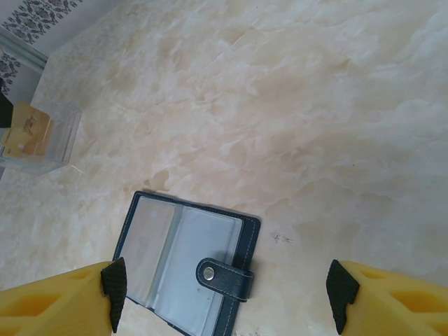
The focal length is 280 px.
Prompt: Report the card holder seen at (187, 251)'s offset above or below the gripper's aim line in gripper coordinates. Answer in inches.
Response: down by 3.8 in

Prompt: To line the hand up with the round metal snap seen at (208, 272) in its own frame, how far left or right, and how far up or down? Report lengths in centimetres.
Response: left by 1.2 cm; down by 8.8 cm

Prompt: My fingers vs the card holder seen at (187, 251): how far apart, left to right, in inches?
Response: left by 1.3 in

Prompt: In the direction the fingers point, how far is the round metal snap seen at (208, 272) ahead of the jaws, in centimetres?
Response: ~8.6 cm

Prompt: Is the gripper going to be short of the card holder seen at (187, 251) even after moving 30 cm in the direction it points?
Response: no

